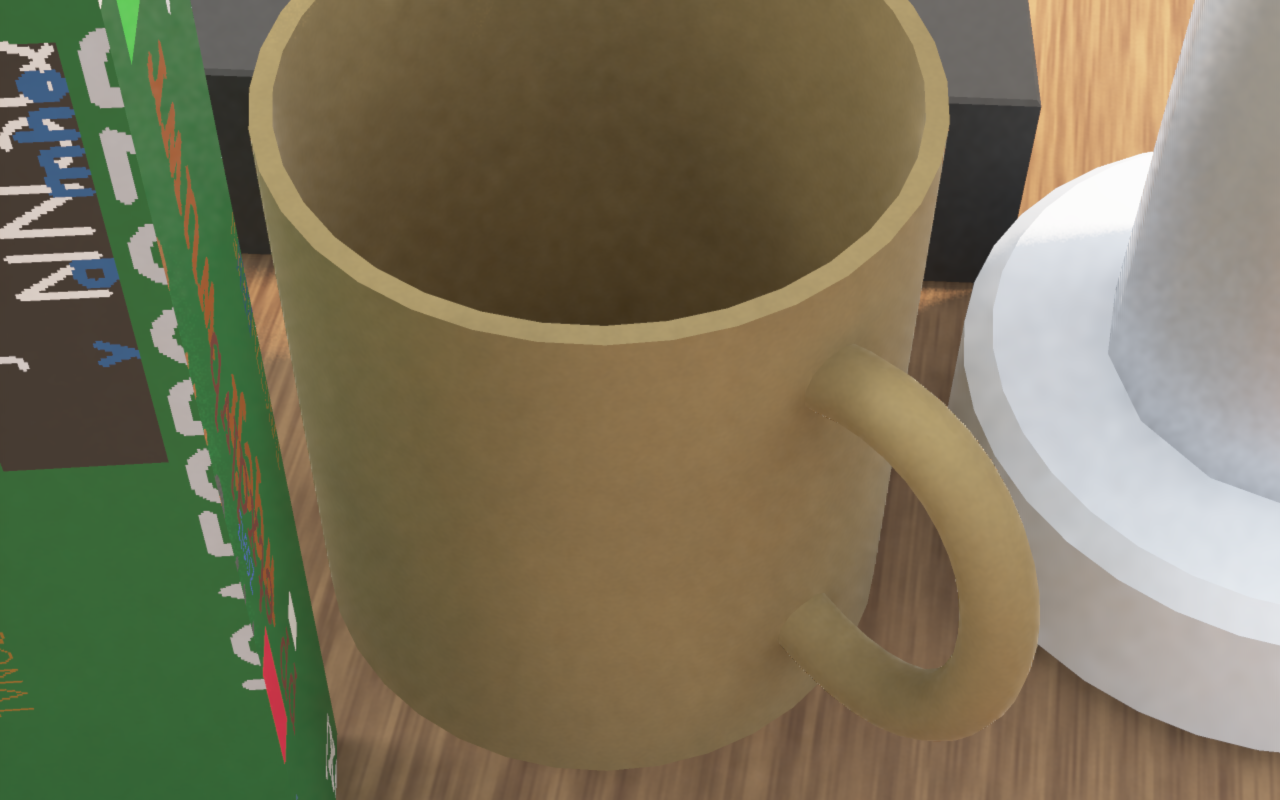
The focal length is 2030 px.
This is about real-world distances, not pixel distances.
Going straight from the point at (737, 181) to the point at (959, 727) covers 100 millimeters.
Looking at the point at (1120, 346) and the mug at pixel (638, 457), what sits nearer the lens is the mug at pixel (638, 457).
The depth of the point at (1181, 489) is 298 millimeters.
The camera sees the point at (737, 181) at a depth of 324 millimeters.
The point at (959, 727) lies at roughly 267 millimeters from the camera.
